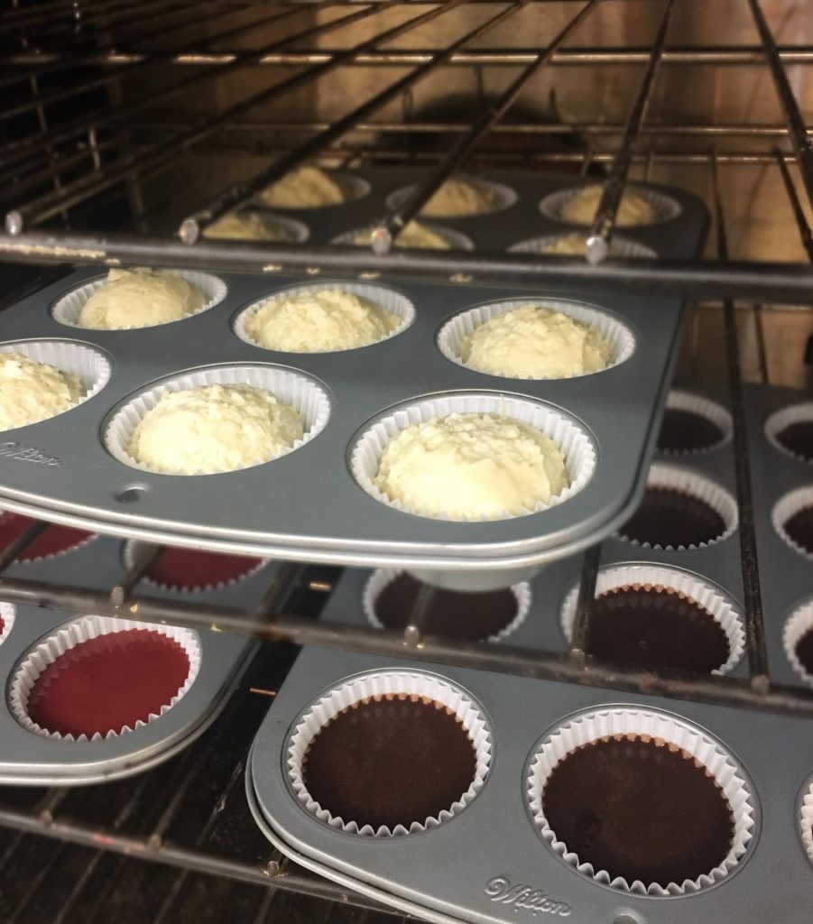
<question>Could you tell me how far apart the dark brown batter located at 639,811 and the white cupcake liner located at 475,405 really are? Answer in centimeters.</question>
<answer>Roughly 13.2 cm in a straight line.</answer>
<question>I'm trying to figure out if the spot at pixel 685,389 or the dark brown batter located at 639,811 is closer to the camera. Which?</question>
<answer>That would be the dark brown batter located at 639,811.</answer>
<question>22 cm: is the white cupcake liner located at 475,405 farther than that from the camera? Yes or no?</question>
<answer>Yes</answer>
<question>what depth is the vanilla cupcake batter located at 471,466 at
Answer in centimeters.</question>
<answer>Around 38.0 cm.</answer>
